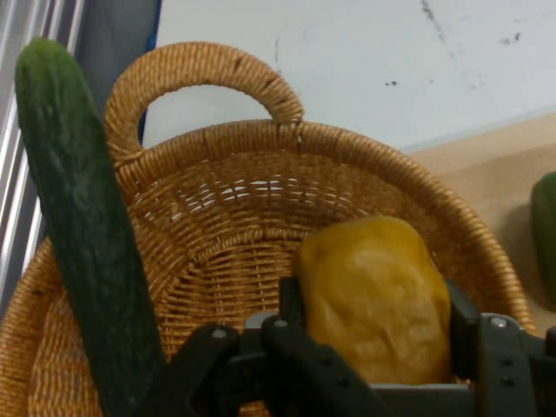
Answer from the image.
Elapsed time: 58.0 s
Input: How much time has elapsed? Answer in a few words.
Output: 58.0 s
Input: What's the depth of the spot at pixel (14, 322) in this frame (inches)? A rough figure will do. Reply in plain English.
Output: That's 11 in.
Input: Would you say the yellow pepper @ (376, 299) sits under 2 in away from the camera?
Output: no
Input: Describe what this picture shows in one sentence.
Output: A black gripper holds a wrinkled yellow-orange vegetable, possibly a pepper, over a woven basket with a long green cucumber lying at its left side.
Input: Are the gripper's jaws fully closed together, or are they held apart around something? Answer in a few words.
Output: Held apart around an object
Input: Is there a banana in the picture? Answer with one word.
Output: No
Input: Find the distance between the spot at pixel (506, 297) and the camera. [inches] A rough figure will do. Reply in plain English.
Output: 9 in from the camera.
